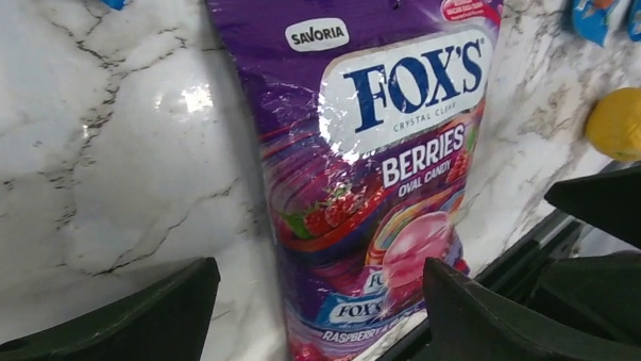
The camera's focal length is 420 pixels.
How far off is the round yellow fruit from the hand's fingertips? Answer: 322 mm.
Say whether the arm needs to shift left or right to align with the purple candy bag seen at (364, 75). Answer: Right.
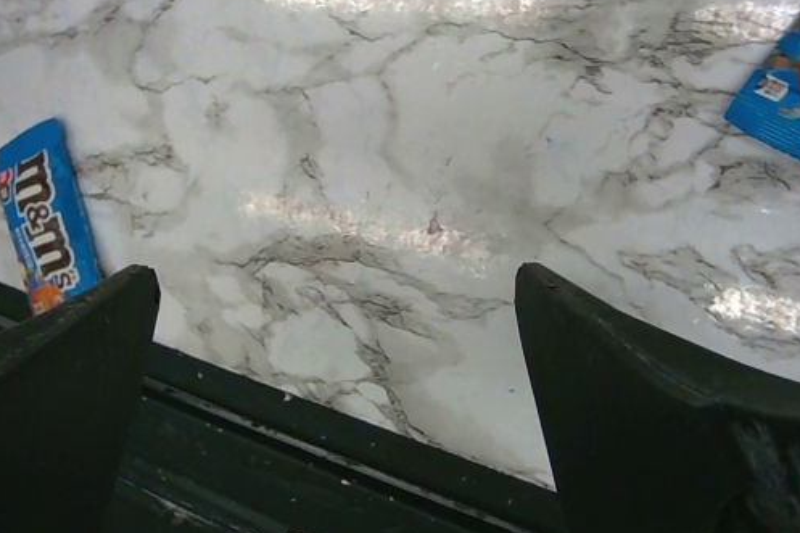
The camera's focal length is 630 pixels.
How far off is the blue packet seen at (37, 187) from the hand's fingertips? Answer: 288 mm.
